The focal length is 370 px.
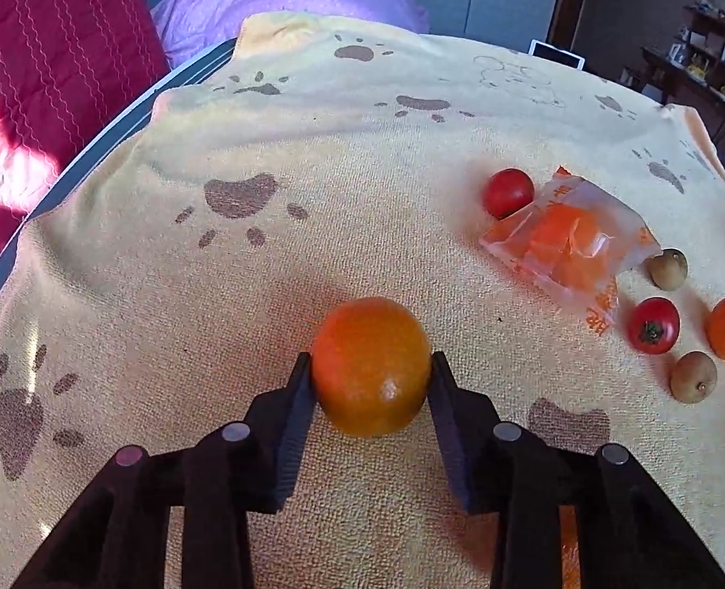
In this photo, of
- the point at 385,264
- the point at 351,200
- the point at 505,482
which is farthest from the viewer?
the point at 351,200

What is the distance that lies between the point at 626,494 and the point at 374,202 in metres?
0.172

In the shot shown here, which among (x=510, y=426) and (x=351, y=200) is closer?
(x=510, y=426)

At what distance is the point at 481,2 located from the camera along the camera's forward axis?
253.6 centimetres

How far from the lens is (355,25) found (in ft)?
1.178

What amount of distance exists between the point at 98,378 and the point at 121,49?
0.920 meters

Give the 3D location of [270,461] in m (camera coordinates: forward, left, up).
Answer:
(0.071, 0.020, -0.036)

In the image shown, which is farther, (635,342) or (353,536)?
(635,342)

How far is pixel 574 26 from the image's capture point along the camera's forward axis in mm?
3515

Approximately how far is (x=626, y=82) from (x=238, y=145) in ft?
12.168

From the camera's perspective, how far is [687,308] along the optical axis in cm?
16.5

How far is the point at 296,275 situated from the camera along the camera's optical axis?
0.161 m

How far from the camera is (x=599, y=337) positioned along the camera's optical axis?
0.151 metres

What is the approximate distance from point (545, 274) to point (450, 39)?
382mm

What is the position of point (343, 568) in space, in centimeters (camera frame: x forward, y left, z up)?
(9.2, 0.6, -8.7)

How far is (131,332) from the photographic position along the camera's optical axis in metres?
0.135

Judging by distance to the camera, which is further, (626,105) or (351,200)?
(626,105)

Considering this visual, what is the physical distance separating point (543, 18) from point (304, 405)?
398.4 centimetres

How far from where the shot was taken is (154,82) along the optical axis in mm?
740

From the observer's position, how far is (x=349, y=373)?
10.1cm

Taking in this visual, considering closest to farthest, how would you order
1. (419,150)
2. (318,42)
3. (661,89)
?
(419,150)
(318,42)
(661,89)

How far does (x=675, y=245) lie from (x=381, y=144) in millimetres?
229

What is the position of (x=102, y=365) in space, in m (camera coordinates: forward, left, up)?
(0.124, 0.109, -0.032)
